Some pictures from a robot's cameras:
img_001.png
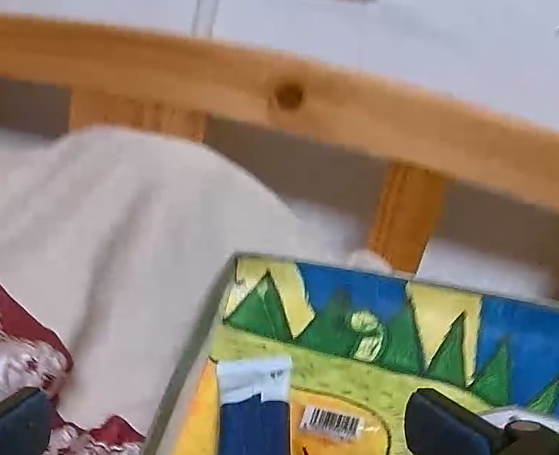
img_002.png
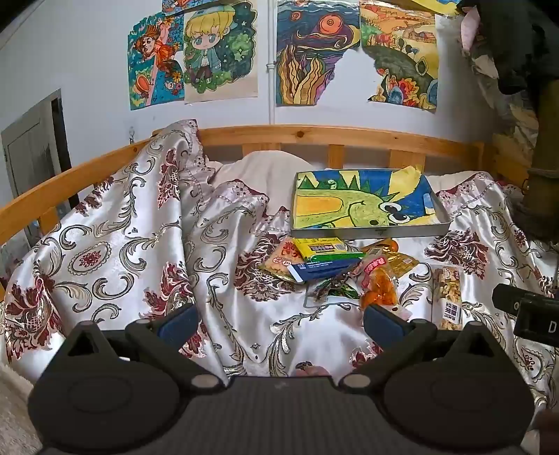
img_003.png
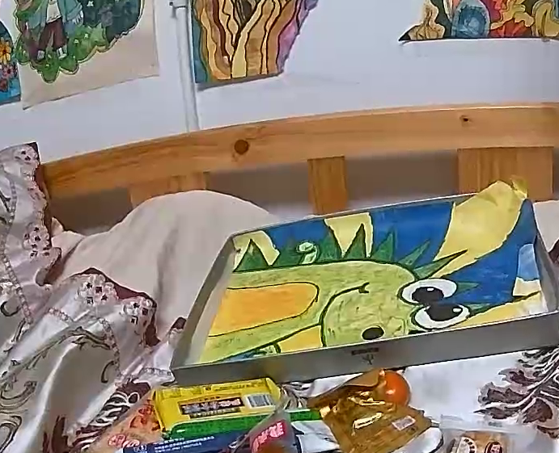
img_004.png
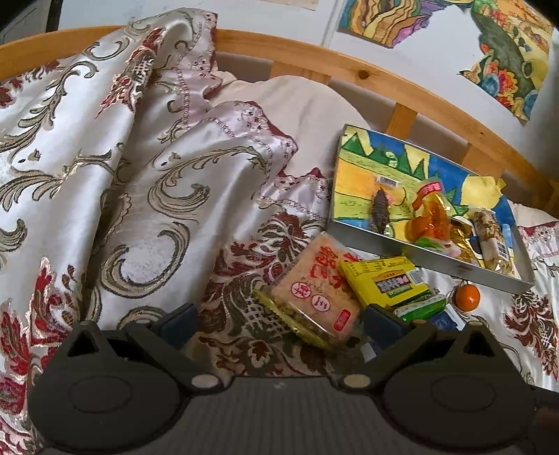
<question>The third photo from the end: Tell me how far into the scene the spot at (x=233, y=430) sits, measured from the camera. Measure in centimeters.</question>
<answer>4.2 centimetres</answer>
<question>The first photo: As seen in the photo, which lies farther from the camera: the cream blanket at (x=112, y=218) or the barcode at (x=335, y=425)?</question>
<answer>the cream blanket</answer>
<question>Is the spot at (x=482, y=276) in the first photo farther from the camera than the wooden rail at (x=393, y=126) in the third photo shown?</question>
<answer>nope</answer>
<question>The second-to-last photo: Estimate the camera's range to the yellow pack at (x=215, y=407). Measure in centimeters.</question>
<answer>47.2 centimetres</answer>
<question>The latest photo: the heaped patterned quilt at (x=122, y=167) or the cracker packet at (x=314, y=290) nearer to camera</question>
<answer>the cracker packet</answer>
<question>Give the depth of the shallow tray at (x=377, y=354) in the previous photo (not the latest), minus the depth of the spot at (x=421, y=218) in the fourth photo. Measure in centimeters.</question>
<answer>19.1 centimetres</answer>
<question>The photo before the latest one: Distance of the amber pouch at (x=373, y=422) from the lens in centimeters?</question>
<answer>41.8 centimetres</answer>
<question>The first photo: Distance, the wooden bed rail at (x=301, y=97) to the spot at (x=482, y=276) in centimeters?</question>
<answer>20.6 centimetres</answer>
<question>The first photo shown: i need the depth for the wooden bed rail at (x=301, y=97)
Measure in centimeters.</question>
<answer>40.4 centimetres</answer>
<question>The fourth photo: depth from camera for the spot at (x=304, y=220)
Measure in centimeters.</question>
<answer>29.9 centimetres</answer>
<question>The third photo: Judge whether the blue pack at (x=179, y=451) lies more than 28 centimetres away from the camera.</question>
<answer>yep</answer>
